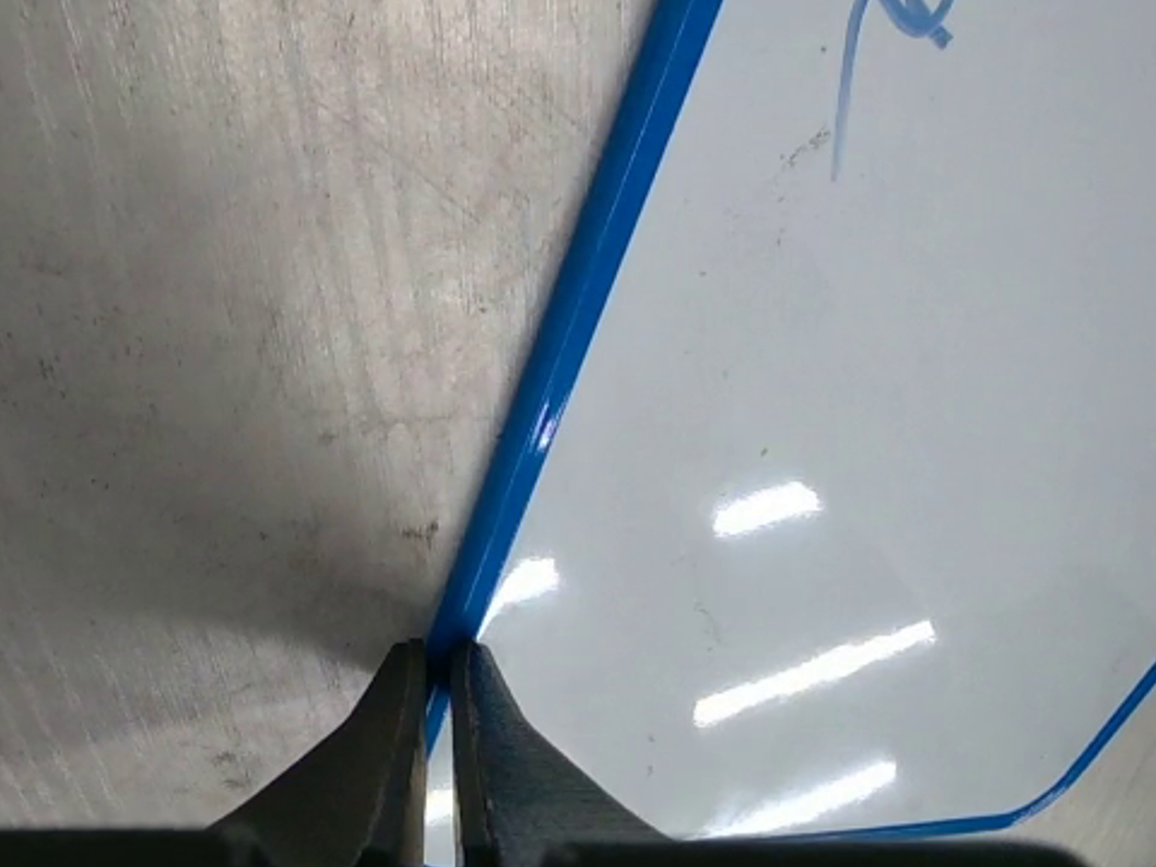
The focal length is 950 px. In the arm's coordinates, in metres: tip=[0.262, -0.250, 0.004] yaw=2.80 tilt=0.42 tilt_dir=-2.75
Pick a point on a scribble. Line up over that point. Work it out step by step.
Scribble: pixel (911, 15)
Where the gripper would land: (436, 659)
Error right in the picture ≈ 0.062 m
Error up in the picture ≈ 0.089 m
Picture right, in the arm's axes = (cos(yaw), sin(yaw)) = (cos(2.80), sin(2.80)) = (-0.942, 0.335)
Picture up, in the arm's axes = (-sin(yaw), cos(yaw)) = (-0.335, -0.942)
Move = error right × picture right + error up × picture up = 0.062 × (-0.942, 0.335) + 0.089 × (-0.335, -0.942) = (-0.088, -0.063) m
New position = tip + move = (0.262, -0.250) + (-0.088, -0.063) = (0.174, -0.313) m
Distance to move = √((-0.088)² + (-0.063)²) = 0.108 m
Lined up already (within 0.02 m)? 0.108 ≥ 0.02, so no
